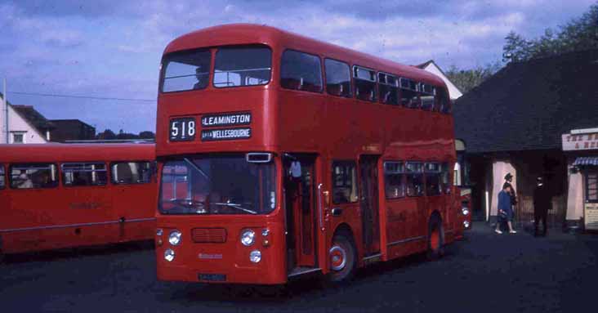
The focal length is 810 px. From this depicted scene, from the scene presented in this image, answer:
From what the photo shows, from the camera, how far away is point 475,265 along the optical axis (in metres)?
16.8

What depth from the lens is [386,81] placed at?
15984 mm

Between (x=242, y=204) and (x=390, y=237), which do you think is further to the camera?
(x=390, y=237)

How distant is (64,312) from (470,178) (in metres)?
26.9

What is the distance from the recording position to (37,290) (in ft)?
46.7

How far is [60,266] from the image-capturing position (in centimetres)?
1867

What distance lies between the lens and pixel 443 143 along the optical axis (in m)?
19.0

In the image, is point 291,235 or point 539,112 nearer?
point 291,235

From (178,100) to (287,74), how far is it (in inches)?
68.3

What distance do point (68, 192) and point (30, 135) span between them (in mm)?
47251

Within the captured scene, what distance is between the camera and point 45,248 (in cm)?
1973

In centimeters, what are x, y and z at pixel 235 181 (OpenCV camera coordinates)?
(-93, 36, 1190)

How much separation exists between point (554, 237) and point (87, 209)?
1360 cm

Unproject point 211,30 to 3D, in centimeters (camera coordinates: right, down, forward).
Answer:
(-138, -197, 1269)

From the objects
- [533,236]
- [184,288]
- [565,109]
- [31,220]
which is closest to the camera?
[184,288]

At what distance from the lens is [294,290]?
1368cm

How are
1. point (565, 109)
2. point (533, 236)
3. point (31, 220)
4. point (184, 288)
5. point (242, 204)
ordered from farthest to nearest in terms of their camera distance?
point (565, 109)
point (533, 236)
point (31, 220)
point (184, 288)
point (242, 204)

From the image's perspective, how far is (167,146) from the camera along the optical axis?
1249cm

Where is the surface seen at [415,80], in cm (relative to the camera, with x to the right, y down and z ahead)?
(252, -165, 1755)

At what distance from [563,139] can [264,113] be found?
17.1 m

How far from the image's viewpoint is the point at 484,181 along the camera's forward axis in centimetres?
3416

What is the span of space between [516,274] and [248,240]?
5.86 m
